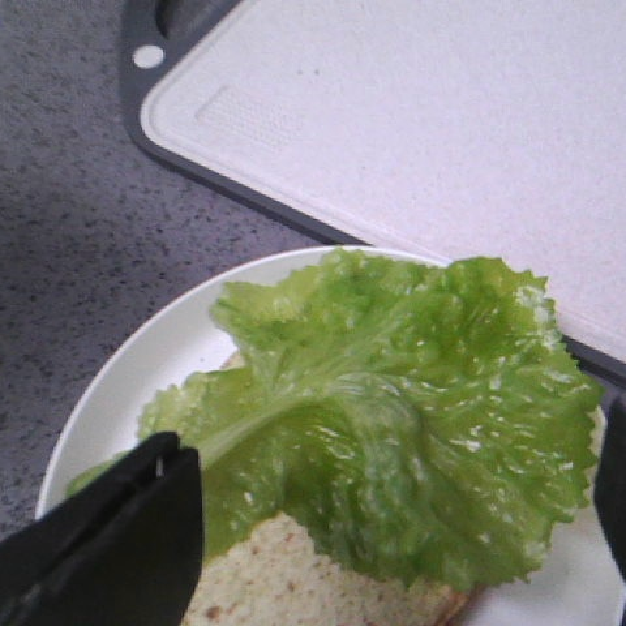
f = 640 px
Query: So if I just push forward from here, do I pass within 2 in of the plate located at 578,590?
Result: no
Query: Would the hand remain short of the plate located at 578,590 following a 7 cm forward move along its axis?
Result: no
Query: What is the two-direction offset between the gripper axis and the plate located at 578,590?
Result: right: 2.1 in, down: 3.0 in
